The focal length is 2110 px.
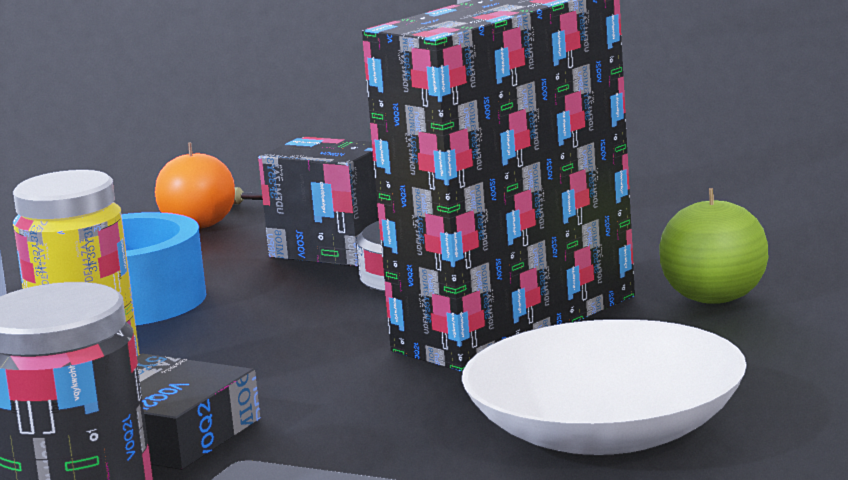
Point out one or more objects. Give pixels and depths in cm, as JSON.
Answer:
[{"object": "bowl", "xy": [604, 384], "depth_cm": 120.6}]

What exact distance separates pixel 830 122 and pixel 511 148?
0.557 meters

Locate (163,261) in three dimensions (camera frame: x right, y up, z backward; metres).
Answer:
(-0.171, -0.014, -1.389)

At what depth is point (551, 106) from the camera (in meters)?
1.281

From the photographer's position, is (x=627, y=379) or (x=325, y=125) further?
(x=325, y=125)

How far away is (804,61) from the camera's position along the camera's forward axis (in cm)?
195.3

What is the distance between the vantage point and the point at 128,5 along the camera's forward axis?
249.6 centimetres

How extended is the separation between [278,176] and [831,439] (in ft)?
1.652

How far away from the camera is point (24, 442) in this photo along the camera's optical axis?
3.499ft

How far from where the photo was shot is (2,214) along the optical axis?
1.674 m

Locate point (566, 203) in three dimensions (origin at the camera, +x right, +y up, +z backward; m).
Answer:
(0.088, 0.023, -1.305)

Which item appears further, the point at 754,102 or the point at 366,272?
the point at 754,102

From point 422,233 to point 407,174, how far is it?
36 mm

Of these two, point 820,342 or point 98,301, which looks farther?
point 820,342

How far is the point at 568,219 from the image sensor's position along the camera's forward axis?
1.309 meters

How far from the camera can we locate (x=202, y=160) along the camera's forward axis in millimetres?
1575

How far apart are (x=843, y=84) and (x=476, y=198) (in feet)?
2.322

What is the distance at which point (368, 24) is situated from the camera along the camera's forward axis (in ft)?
7.469
